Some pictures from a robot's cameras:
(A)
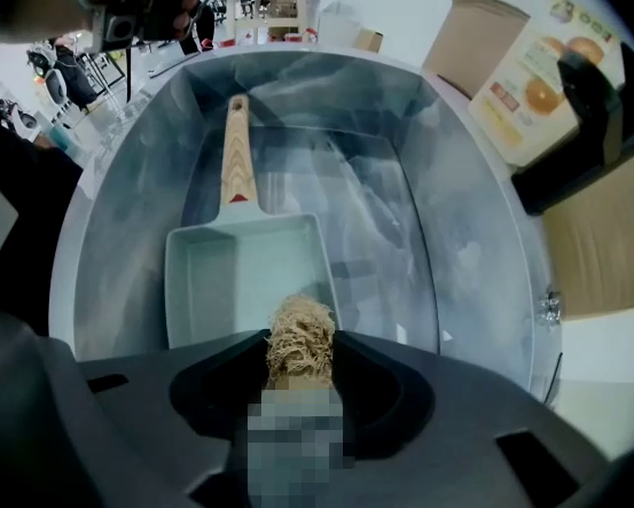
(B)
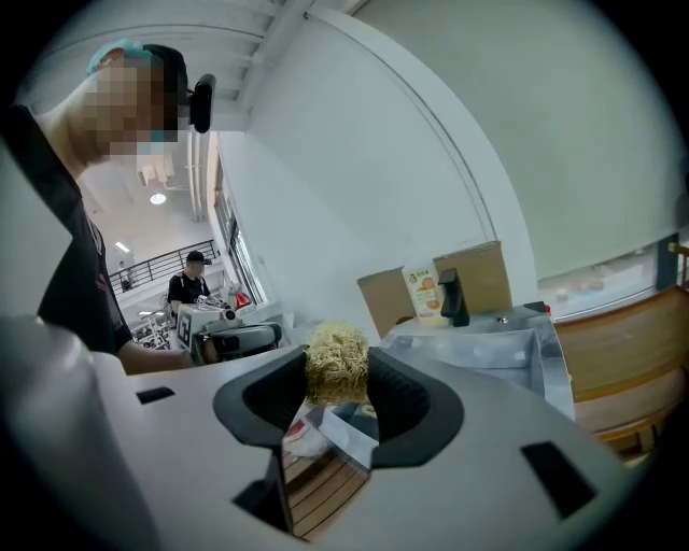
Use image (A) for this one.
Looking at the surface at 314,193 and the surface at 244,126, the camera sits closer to the surface at 244,126.
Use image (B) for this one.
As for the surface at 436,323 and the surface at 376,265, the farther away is the surface at 376,265.
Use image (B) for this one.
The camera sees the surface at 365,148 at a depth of 575 millimeters.
